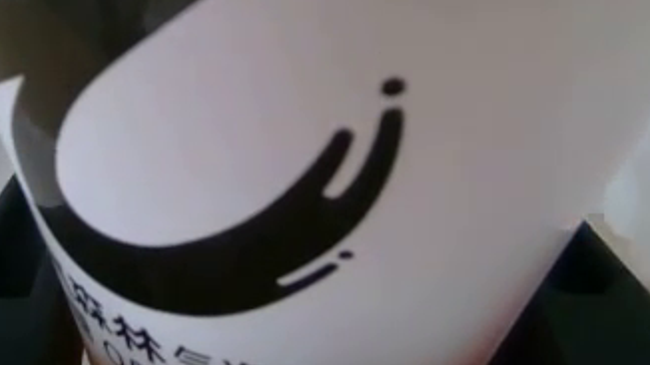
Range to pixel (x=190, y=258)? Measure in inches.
2.4 inches.
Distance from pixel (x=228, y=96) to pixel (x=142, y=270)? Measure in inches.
0.9 inches.
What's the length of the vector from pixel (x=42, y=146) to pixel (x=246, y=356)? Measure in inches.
1.2 inches.
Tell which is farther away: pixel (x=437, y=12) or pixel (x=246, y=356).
Pixel (x=246, y=356).
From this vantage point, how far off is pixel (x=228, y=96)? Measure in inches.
2.0 inches.
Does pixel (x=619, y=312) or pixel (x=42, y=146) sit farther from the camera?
Pixel (x=619, y=312).
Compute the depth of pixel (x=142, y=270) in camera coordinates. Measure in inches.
2.5 inches.
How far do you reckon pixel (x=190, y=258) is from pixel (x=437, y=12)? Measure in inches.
1.2 inches.
